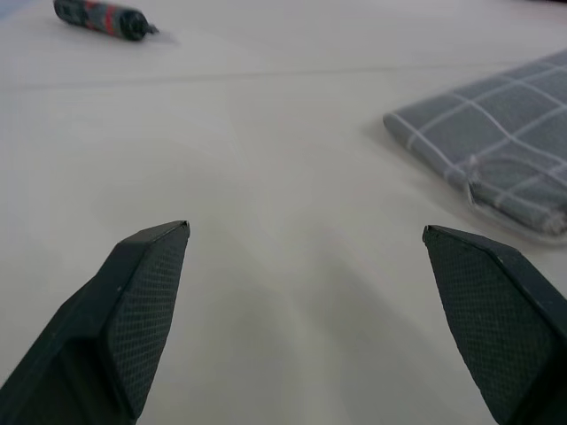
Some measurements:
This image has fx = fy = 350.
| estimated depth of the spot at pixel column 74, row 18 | 33 centimeters |
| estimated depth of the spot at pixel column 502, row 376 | 7 centimeters |
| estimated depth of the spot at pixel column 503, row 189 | 17 centimeters |
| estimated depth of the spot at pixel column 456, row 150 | 20 centimeters |
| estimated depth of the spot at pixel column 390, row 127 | 22 centimeters |
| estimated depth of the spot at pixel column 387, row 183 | 20 centimeters |
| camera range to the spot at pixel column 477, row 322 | 7 centimeters |
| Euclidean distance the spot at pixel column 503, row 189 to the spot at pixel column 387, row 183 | 6 centimeters |
